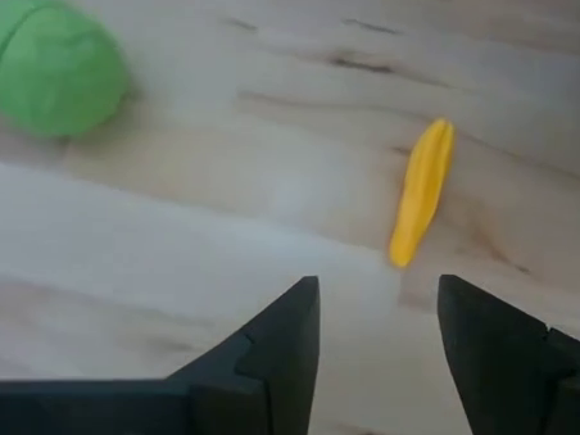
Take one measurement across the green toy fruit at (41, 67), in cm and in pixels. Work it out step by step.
Real size ≈ 4.6 cm
Endpoints: (6, 116), (80, 13)
Size in pixels = sqrt((80 - 6)^2 + (116 - 13)^2) = 127 px
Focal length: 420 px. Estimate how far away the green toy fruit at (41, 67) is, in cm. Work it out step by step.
Depth = focal length * real size / size in pixels = 420 * 4.6 / 127 = 15.2 cm
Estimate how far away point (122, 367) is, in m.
0.16
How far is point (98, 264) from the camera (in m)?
0.17
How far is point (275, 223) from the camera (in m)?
0.17
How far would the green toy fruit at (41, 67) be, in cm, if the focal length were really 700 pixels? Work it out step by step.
Depth = focal length * real size / size in pixels = 700 * 4.6 / 127 = 25.4 cm
